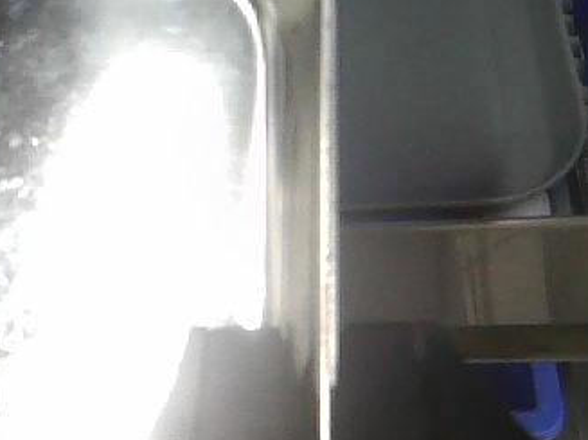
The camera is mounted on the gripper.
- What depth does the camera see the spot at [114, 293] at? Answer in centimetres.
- The spot at [114, 293] sits about 16.4 cm away.
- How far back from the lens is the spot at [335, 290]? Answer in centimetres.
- The camera is 12.5 cm from the spot at [335, 290].
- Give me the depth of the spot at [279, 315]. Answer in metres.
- It's roughly 0.150 m from the lens.
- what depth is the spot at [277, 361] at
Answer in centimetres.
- Roughly 10.5 cm.
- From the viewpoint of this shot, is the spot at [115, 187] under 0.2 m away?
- Yes
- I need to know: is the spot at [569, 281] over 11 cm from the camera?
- Yes
